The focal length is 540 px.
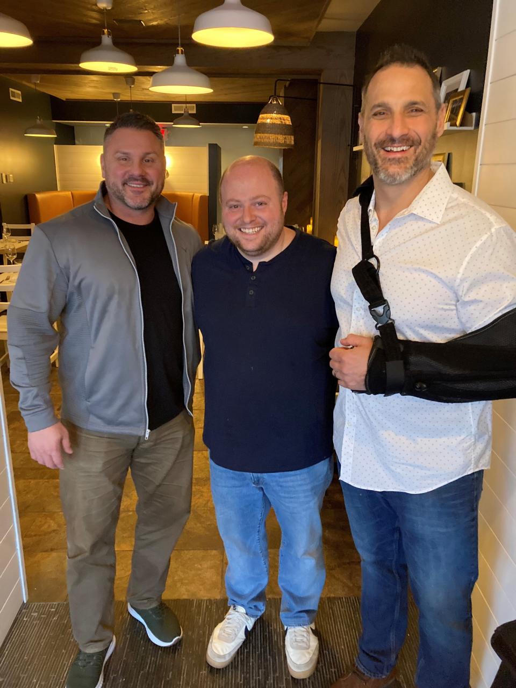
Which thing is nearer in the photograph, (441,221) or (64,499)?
(441,221)

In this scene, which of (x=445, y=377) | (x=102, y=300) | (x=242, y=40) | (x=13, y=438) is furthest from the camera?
(x=13, y=438)

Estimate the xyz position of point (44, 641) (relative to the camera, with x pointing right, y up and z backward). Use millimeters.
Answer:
(-796, -1111, -2012)

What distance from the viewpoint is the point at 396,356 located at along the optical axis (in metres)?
1.26

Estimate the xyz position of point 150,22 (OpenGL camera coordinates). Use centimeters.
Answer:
(-89, 265, -443)

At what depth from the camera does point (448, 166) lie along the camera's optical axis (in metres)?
2.85

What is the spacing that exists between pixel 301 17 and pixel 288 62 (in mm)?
1012

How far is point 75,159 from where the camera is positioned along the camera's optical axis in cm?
1149

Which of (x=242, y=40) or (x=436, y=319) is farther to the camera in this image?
(x=242, y=40)

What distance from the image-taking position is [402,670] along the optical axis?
1880 millimetres

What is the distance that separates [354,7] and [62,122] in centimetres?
880

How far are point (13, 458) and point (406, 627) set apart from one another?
2734mm

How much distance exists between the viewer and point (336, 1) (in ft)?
13.4

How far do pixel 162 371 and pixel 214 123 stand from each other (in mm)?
10755

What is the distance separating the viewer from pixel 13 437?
379 cm

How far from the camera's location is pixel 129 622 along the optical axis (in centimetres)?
211

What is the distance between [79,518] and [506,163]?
170cm

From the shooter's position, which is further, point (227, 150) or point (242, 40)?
point (227, 150)

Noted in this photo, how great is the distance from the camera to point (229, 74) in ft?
18.2

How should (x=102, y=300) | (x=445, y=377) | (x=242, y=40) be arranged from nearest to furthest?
1. (x=445, y=377)
2. (x=102, y=300)
3. (x=242, y=40)

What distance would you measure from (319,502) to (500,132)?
1.28 m

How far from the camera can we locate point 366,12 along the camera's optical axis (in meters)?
4.40

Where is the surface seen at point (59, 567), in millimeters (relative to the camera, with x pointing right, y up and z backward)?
(-903, -1018, -2455)
